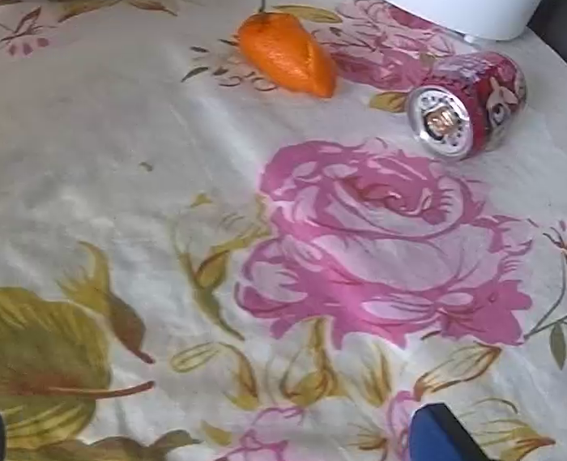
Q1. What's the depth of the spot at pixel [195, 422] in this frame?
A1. I'd say 18.2 cm.

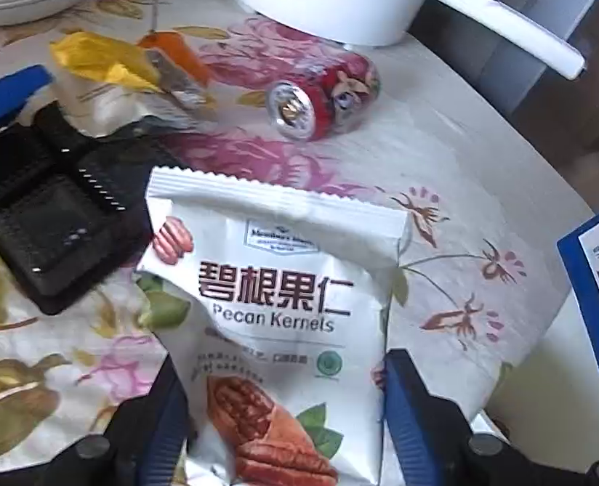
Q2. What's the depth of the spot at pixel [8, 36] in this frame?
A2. I'd say 30.0 cm.

